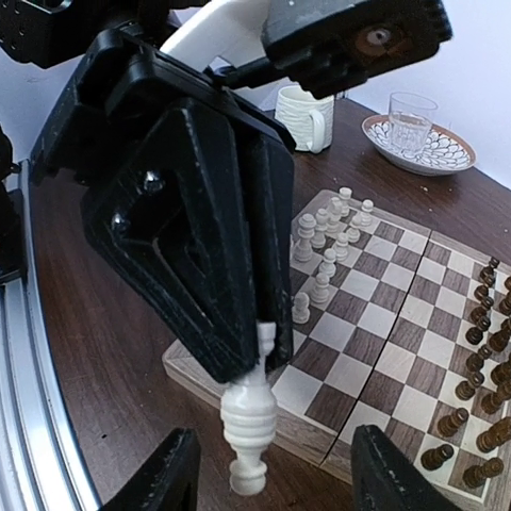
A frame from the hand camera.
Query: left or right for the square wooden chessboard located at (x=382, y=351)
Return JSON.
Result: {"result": "right"}
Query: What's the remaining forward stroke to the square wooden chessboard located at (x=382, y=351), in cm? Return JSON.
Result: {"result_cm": 15.6}
